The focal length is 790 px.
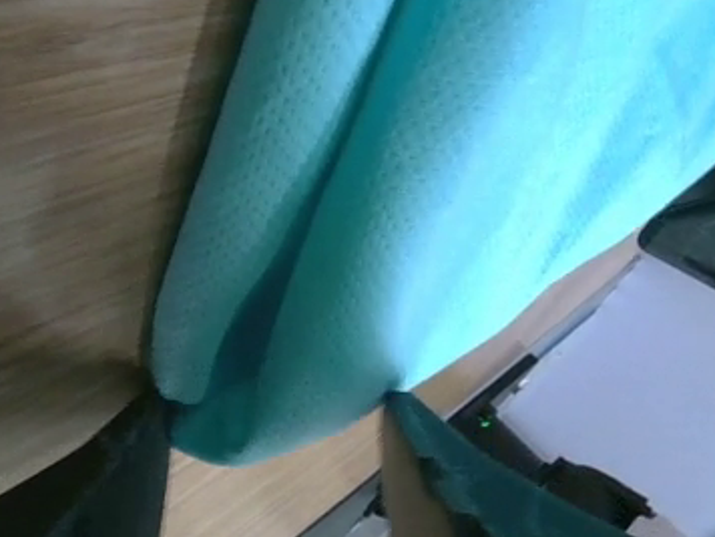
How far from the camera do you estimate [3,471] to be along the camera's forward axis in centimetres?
12.4

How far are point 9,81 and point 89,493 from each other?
0.150 feet

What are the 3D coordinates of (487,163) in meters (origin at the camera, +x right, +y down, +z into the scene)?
(0.019, -0.015, 0.118)

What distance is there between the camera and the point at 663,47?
0.159 metres

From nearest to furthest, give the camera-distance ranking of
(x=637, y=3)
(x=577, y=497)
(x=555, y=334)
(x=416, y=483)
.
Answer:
(x=416, y=483)
(x=637, y=3)
(x=577, y=497)
(x=555, y=334)

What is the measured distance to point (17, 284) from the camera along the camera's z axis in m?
0.092

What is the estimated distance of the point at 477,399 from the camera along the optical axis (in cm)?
61.6

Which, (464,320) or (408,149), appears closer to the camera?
(408,149)

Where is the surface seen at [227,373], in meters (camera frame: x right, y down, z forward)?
(-0.022, 0.018, 0.131)

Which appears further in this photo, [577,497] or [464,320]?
[577,497]

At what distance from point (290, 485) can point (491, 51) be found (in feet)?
0.841

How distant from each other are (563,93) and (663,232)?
138 mm

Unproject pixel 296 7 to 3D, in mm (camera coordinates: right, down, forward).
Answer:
(-7, -29, 88)

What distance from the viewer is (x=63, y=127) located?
8.0 centimetres

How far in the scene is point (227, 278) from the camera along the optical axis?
11.3 cm

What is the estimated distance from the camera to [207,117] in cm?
9.8

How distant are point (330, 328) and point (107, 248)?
0.125ft

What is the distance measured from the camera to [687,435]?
32.89 inches

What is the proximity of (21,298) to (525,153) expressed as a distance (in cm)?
8.1

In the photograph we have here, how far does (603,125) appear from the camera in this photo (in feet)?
0.517

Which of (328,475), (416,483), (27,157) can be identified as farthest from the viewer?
(328,475)

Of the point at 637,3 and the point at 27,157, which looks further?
the point at 637,3

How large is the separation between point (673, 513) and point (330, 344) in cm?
86.1
